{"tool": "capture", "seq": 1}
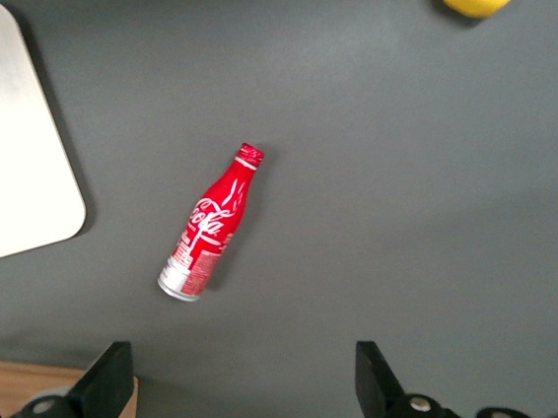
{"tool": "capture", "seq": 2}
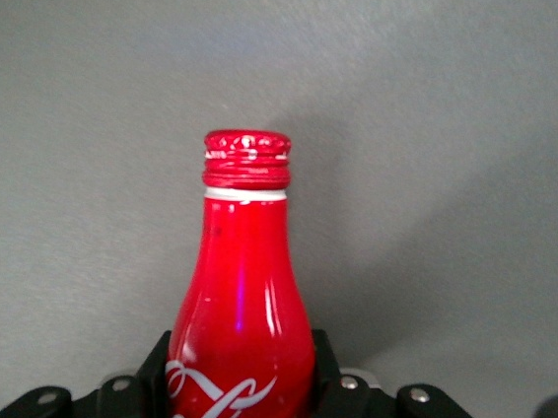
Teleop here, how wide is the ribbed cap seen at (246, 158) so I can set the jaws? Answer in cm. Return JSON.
{"result_cm": 1.7}
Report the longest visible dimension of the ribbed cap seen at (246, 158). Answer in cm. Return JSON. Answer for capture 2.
{"result_cm": 2.4}
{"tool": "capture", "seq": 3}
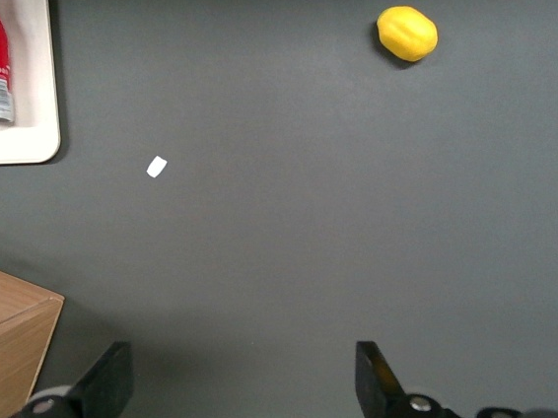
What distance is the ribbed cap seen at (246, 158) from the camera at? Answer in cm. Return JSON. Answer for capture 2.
{"result_cm": 10.7}
